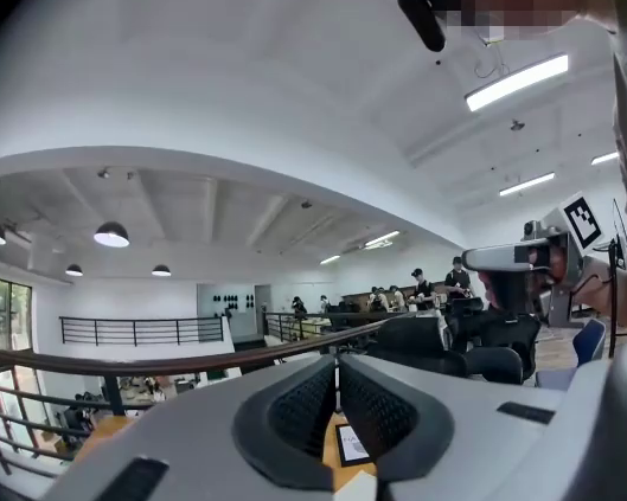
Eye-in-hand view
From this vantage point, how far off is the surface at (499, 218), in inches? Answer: 122.4
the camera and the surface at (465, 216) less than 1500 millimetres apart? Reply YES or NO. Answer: NO.
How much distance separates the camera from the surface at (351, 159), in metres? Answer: 1.752
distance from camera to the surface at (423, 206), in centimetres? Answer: 249.0
